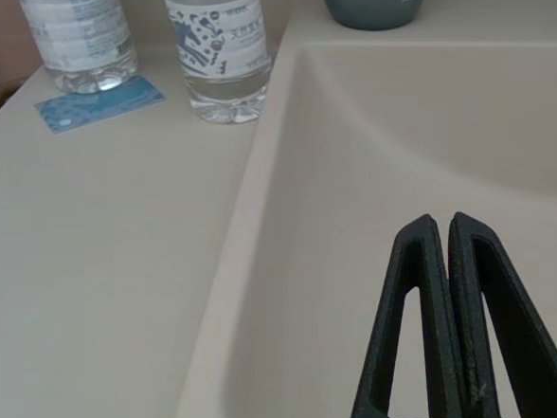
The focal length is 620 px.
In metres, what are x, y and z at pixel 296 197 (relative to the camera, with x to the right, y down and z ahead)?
(0.012, -0.006, 0.347)

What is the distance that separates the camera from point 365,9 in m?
0.462

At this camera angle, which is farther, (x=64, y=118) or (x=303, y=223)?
(x=64, y=118)

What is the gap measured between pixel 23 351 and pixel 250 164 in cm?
15.3

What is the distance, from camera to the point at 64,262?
38.8cm

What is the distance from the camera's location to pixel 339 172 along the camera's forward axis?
43.4cm

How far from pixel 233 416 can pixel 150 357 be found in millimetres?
115

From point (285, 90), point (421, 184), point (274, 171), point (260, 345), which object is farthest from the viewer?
point (421, 184)

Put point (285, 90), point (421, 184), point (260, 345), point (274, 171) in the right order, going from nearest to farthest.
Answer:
point (260, 345) < point (274, 171) < point (285, 90) < point (421, 184)

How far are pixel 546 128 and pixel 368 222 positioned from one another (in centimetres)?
16.5

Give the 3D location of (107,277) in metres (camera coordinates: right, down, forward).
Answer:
(-0.096, 0.040, 0.373)

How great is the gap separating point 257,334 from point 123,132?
0.280 meters

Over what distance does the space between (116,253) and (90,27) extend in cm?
21.0

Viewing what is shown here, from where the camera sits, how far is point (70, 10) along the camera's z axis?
1.646 feet

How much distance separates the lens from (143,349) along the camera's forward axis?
0.328 meters

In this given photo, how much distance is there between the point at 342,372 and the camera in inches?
12.54

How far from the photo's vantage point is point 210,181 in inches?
17.02

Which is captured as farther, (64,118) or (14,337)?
(64,118)

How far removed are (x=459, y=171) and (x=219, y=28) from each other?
20.8cm

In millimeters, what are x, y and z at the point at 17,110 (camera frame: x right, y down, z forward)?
(-202, -76, 536)

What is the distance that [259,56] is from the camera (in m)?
0.469

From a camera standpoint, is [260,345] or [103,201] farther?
[103,201]

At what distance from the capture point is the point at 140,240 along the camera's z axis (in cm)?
39.4
